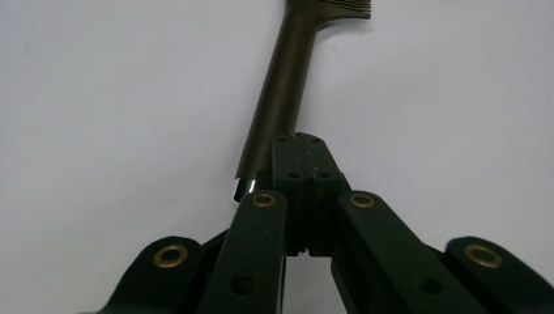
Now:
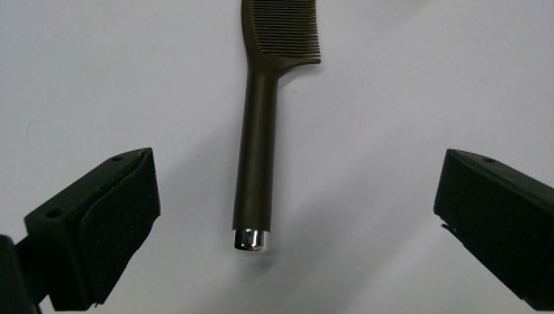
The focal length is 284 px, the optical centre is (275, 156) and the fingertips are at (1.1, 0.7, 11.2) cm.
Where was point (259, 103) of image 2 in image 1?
[293, 47]
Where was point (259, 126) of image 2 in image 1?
[288, 70]
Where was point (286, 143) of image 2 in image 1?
[316, 100]
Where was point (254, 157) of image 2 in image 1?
[276, 103]
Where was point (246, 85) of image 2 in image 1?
[280, 27]
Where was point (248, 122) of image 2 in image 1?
[276, 64]
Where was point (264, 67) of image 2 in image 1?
[306, 6]
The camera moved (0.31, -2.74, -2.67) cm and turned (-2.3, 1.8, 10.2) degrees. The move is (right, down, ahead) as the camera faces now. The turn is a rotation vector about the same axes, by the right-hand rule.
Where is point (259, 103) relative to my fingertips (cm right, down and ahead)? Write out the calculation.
In image 1: (293, 47)
Lens distortion: small
Corrected for the turn = (293, 47) rotated by (2.3, -1.8, -10.2) degrees = (263, 33)
Disparity in y = 33 - 103 = -70 px
Pixels from centre = 33 - 156 = -123 px
Depth = (focal length * move down - pixels from centre * move ahead) / disparity = (284 * (-2.74) - (-123) * (-2.67)) / (-70) = (-778.16 - 328.41) / (-70) = -1106.57 / (-70) = 15.8 cm
Right of the camera = (x - centre x) * depth / focal length = (259 - 275) * 15.8 / 284 = -0.9 cm
Down from the camera = (y - centre y) * depth / focal length = (103 - 156) * 15.8 / 284 = -2.9 cm
From the fingertips = (right, down, depth) - fingertips = (-0.9, -2.9, 15.8) - (1.1, 0.7, 11.2) = (-2.0, -3.6, 4.6) cm
Between the fingers? no
